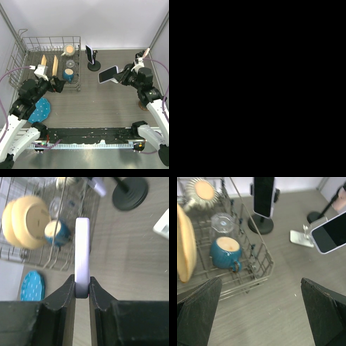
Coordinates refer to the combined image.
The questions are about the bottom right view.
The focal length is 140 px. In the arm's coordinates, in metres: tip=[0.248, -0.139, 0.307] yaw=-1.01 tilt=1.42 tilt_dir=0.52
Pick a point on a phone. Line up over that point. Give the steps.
Phone: at (344, 228)
Spot straight below the gripper: (238, 319)
Error right in the image: about 0.228 m
Error up in the image: about 0.185 m
Image right, in the arm's axes = (cos(yaw), sin(yaw)) = (cos(-1.01), sin(-1.01)) = (0.532, -0.847)
Image up, in the arm's axes = (-sin(yaw), cos(yaw)) = (0.847, 0.532)
Move = error right * image right + error up * image up = 0.228 * (0.532, -0.847) + 0.185 * (0.847, 0.532) = (0.278, -0.095) m
Target = tip + move = (0.248, -0.139) + (0.278, -0.095) = (0.526, -0.234) m
Distance to move = sqrt(0.278^2 + (-0.095)^2) = 0.294 m
Lined up before the move (within 0.02 m)? 0.294 >= 0.02, so no
